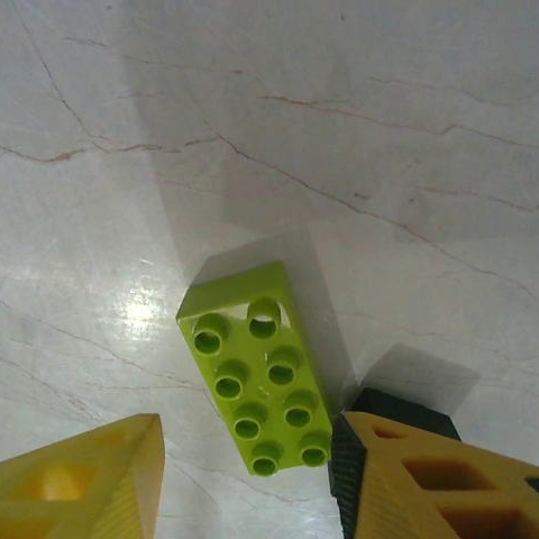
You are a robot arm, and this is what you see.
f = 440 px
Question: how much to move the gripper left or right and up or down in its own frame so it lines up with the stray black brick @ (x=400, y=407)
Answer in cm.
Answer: right 4.9; down 2.9

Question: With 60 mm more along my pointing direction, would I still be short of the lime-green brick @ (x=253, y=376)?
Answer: no

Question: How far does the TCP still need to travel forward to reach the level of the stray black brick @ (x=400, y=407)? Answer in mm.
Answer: 40

